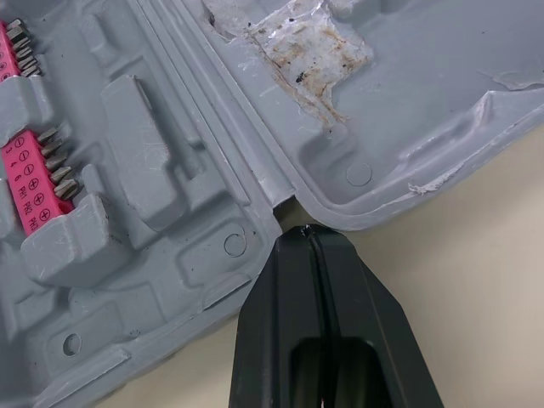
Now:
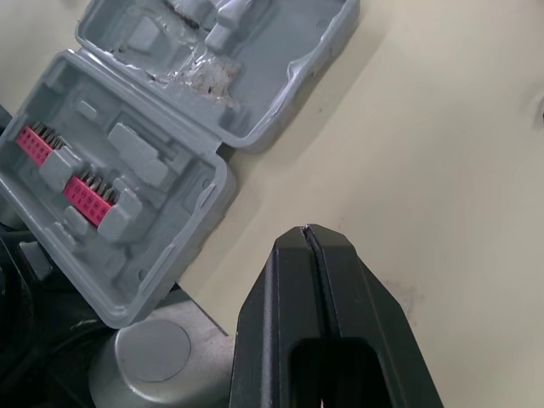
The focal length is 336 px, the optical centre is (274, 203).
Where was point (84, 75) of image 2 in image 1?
out of view
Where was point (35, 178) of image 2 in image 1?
out of view
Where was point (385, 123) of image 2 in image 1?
out of view
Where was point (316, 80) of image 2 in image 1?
hidden
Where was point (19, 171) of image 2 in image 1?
out of view
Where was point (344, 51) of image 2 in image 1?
hidden
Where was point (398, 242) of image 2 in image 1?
out of view
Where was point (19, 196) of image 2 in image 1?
out of view
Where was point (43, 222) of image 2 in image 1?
out of view
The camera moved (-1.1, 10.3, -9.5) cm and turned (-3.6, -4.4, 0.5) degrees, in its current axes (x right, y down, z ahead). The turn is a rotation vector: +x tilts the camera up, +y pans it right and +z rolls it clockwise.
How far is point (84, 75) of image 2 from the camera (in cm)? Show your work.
In image 1: out of view, so can't triangulate
Depth by eye: about 26.6 cm
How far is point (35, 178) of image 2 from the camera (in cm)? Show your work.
In image 1: out of view, so can't triangulate
Depth by eye: about 26.3 cm
